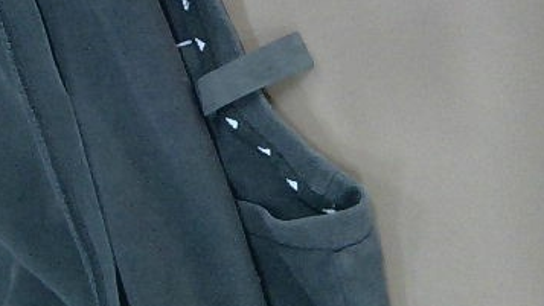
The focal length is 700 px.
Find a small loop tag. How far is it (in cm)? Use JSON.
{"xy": [252, 70], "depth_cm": 30.3}
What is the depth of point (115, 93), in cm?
31.6
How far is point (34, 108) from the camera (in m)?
0.326
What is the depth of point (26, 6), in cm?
32.5
